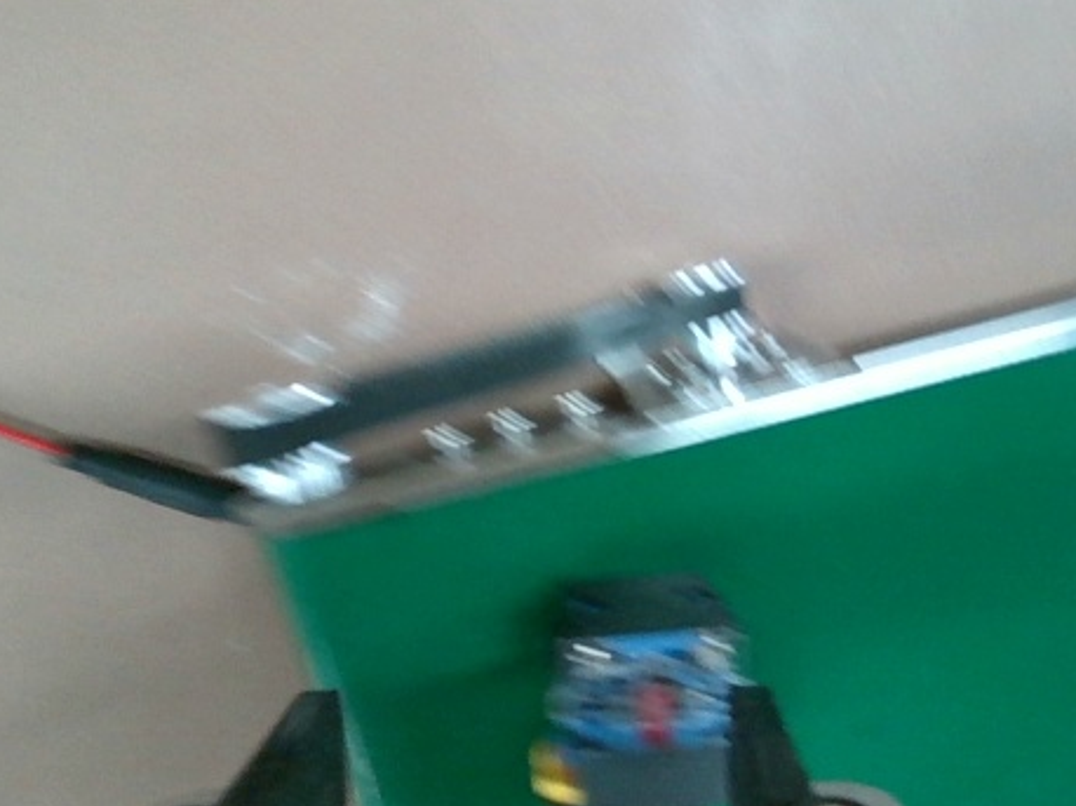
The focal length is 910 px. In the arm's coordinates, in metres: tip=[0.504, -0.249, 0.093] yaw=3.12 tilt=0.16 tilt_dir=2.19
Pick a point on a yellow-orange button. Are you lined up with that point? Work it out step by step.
Yellow-orange button: at (557, 778)
Going straight down, the gripper lands at: (531, 632)
Error right in the image ≈ 0.003 m
Error up in the image ≈ -0.020 m
Image right, in the arm's axes = (cos(yaw), sin(yaw)) = (cos(3.12), sin(3.12)) = (-1.000, 0.022)
Image up, in the arm's axes = (-sin(yaw), cos(yaw)) = (-0.022, -1.000)
Move = error right * image right + error up * image up = 0.003 * (-1.000, 0.022) + (-0.020) * (-0.022, -1.000) = (-0.003, 0.020) m
New position = tip + move = (0.504, -0.249) + (-0.003, 0.020) = (0.501, -0.229) m
Length of the move = sqrt((-0.003)^2 + 0.020^2) = 0.02022 m
Lined up (within 0.02 m)? 0.02022 >= 0.02, so no
